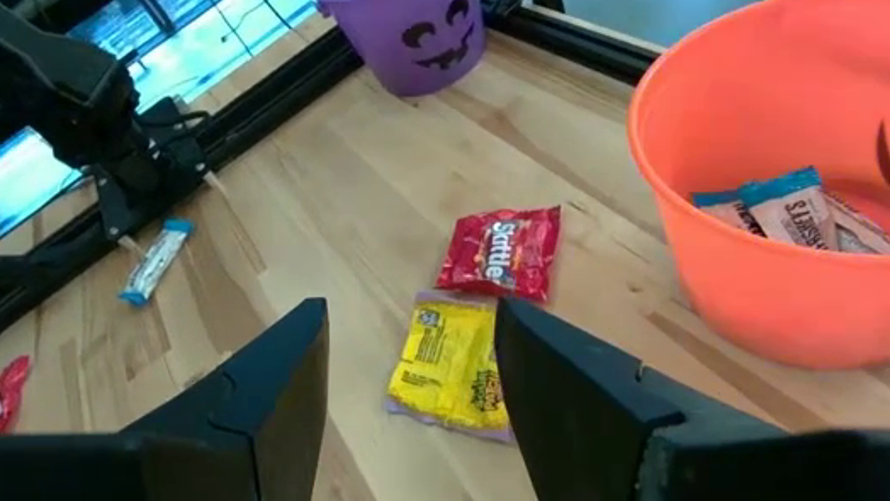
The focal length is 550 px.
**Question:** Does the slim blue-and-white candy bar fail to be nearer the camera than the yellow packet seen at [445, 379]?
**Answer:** yes

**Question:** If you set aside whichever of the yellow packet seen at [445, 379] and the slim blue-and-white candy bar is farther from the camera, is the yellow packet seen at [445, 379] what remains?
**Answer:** yes

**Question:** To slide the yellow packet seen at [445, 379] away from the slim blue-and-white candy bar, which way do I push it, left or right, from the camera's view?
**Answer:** right

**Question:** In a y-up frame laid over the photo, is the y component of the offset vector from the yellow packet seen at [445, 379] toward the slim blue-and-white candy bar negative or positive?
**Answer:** positive

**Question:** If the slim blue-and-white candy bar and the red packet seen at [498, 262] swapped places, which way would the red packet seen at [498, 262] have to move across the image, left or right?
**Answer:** left

